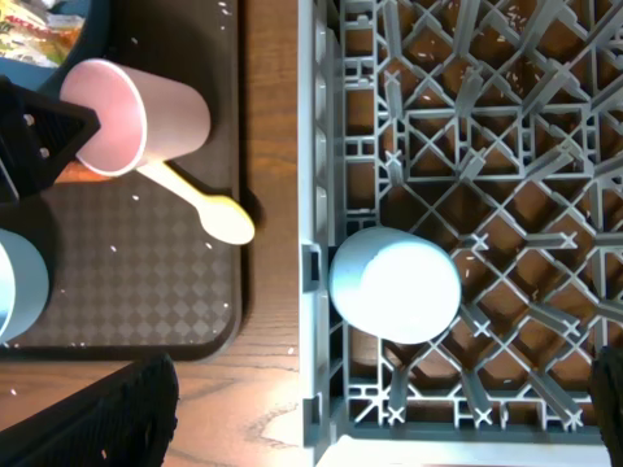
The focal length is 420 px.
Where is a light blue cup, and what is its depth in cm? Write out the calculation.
Location: (395, 278)
Edge pixels: (378, 336), (411, 235)
Size in pixels = √((411 − 378)² + (336 − 235)²) = 106 px
True size ≈ 5.8 cm
Distance from the camera = focal length × true size ÷ size in pixels = 420 × 5.8 ÷ 106 = 23.0 cm
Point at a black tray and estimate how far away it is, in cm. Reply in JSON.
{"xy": [147, 299], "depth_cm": 37.3}
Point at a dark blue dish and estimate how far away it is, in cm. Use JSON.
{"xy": [25, 73], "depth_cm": 38.6}
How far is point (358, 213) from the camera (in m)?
0.344
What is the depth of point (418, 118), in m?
0.346
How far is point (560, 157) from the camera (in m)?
0.281
